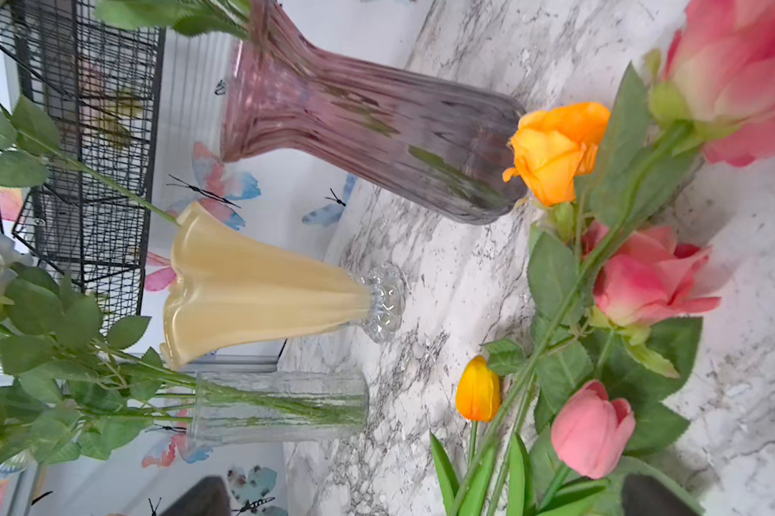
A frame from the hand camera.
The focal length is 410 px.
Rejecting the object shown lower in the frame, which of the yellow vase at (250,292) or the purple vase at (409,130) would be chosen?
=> the purple vase
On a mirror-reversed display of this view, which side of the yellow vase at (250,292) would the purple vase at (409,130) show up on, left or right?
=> left
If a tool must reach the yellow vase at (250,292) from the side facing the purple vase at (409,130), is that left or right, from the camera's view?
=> right
